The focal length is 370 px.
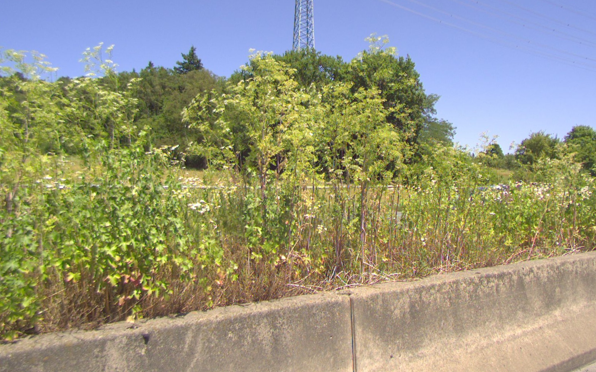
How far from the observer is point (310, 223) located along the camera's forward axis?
3288 mm

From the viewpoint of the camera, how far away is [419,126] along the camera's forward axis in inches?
2419

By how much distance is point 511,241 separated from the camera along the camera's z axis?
13.9ft

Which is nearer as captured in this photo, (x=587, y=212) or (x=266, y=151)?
(x=266, y=151)

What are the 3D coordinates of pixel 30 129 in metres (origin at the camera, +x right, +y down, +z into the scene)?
(-1.51, -0.31, 2.10)

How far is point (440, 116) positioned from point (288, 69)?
75544 mm

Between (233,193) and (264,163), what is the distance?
61 centimetres

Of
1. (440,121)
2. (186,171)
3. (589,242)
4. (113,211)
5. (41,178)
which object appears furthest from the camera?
(440,121)

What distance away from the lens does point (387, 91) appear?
2.87m

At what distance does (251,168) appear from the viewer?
2.47 m

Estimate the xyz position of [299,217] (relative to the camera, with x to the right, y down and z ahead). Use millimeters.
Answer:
(6, 232, 2933)

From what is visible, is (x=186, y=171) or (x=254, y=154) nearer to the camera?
(x=254, y=154)

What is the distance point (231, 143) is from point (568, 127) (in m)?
83.9

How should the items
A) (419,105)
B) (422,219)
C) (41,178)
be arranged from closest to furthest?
(41,178) → (422,219) → (419,105)

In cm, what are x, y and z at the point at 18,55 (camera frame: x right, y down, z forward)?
(-153, -69, 201)

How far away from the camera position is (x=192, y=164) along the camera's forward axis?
6677 centimetres

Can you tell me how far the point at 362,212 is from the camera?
9.59ft

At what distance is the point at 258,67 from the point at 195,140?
1515mm

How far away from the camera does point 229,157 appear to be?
2853 mm

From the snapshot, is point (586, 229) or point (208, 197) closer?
point (208, 197)

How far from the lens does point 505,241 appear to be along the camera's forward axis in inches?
152

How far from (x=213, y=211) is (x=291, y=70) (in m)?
1.26

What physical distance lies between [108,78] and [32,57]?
1.47 ft
